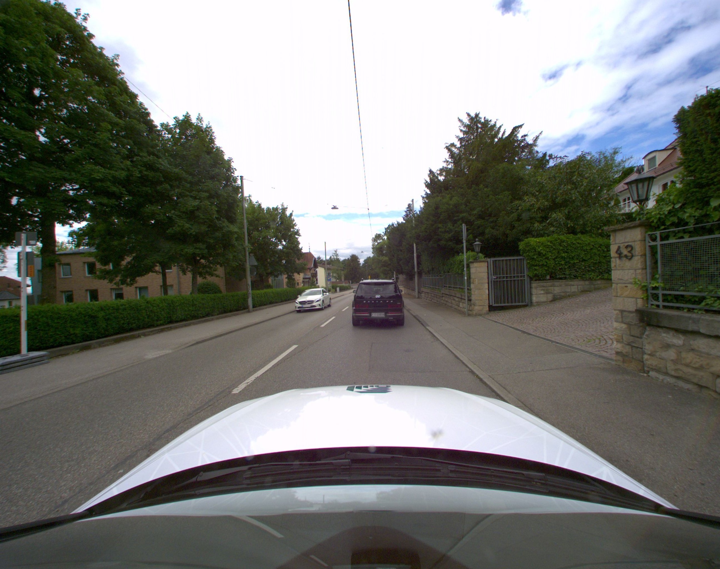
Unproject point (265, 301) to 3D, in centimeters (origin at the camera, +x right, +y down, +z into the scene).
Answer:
(-801, 145, 2174)

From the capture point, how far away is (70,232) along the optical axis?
17.2 m

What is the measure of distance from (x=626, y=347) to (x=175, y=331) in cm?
1348

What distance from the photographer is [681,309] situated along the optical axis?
10.9 ft

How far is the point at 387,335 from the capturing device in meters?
8.15

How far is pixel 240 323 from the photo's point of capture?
486 inches

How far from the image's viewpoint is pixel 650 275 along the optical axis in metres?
3.65

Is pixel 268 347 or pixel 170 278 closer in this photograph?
pixel 268 347

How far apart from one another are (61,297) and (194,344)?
36.0m

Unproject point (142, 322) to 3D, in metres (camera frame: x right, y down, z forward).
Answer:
(-8.48, 1.47, 10.25)

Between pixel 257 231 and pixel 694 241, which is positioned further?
pixel 257 231

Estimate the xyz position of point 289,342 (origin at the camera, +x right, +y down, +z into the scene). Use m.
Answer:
(-2.02, 1.57, 7.16)

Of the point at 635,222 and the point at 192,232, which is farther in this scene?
the point at 192,232

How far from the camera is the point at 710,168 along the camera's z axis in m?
2.84

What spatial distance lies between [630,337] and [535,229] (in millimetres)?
7941

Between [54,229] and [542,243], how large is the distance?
64.8 feet

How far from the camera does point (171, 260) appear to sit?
13909 millimetres

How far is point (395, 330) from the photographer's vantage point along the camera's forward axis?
348 inches

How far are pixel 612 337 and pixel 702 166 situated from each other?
2471mm

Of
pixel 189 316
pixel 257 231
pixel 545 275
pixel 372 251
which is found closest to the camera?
pixel 545 275

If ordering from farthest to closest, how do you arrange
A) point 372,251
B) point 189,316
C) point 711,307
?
point 372,251 > point 189,316 > point 711,307

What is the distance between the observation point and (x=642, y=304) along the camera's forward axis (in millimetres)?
3787

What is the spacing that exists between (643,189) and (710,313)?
74.7 inches
